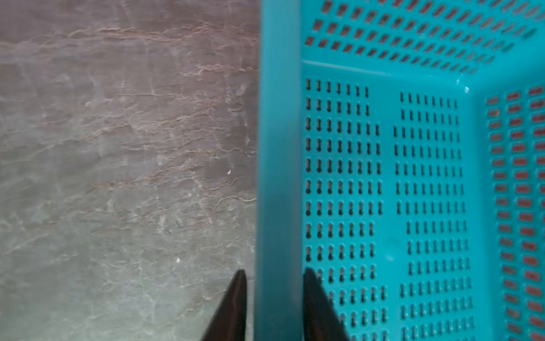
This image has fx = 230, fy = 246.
Prompt: Looking at this photo, what's the depth of point (469, 55)? Give it in centimetres. Answer in JSON.
Response: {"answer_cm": 17.2}

Prompt: Quick one: depth of point (220, 317)? Give it in centimetres. Answer in JSON.
Response: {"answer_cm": 7.2}

Prompt: What's the z-distance of point (239, 287) from the camera? Give it in centimetres. Answer in JSON.
Response: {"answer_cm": 8.4}

Prompt: please estimate depth for point (318, 151)
Give it in centimetres. Answer in JSON.
Response: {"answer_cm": 16.8}

Prompt: How far are point (239, 287) and point (318, 151) from each other? Give it in centimetres. Answer in JSON.
Response: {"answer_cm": 10.7}

Prompt: What's the distance from my viewpoint to point (231, 222)? Give it in centimetres. Answer in JSON.
Response: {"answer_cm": 16.8}

